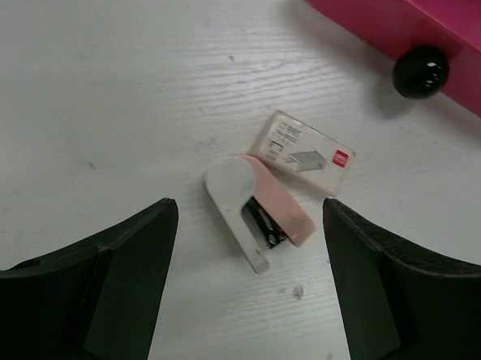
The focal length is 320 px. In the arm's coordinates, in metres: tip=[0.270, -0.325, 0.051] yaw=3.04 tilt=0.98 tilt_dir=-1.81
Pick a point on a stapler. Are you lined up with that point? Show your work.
Stapler: at (240, 183)
Spot straight below the gripper: (245, 203)
Error right in the picture ≈ -0.002 m
Error up in the picture ≈ 0.010 m
Picture right, in the arm's axes = (cos(yaw), sin(yaw)) = (cos(3.04), sin(3.04)) = (-0.995, 0.101)
Picture up, in the arm's axes = (-sin(yaw), cos(yaw)) = (-0.101, -0.995)
Move = error right × picture right + error up × picture up = -0.002 × (-0.995, 0.101) + 0.010 × (-0.101, -0.995) = (0.001, -0.010) m
Target = tip + move = (0.270, -0.325) + (0.001, -0.010) = (0.271, -0.335) m
Distance to move = √(0.001² + (-0.010)²) = 0.010 m
Lined up (within 0.02 m)? 0.010 < 0.02, so yes
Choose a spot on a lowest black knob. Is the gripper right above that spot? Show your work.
Lowest black knob: at (420, 72)
Spot straight below the gripper: (245, 203)
Error right in the picture ≈ 0.098 m
Error up in the picture ≈ 0.071 m
Picture right, in the arm's axes = (cos(yaw), sin(yaw)) = (cos(3.04), sin(3.04)) = (-0.995, 0.101)
Picture up, in the arm's axes = (-sin(yaw), cos(yaw)) = (-0.101, -0.995)
Move = error right × picture right + error up × picture up = 0.098 × (-0.995, 0.101) + 0.071 × (-0.101, -0.995) = (-0.105, -0.061) m
Target = tip + move = (0.270, -0.325) + (-0.105, -0.061) = (0.165, -0.386) m
Distance to move = √((-0.105)² + (-0.061)²) = 0.121 m
Lined up (within 0.02 m)? 0.121 ≥ 0.02, so no
